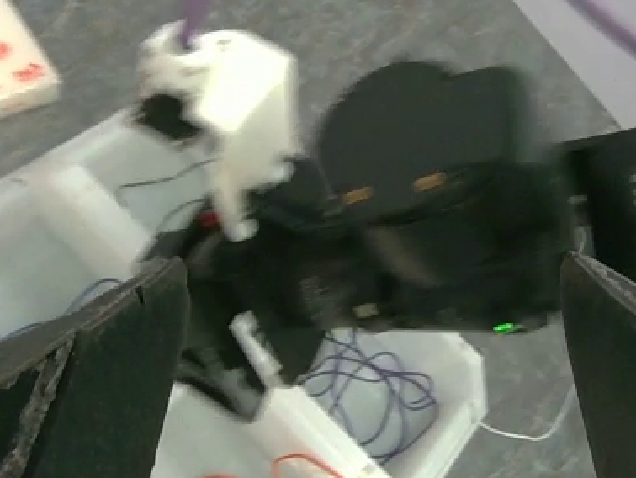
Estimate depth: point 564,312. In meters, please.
0.143 m
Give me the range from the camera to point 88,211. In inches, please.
16.6 in
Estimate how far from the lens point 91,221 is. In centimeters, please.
42.1 cm
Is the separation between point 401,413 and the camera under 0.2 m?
No
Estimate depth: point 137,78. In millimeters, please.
565 mm
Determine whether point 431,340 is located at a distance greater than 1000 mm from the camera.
No
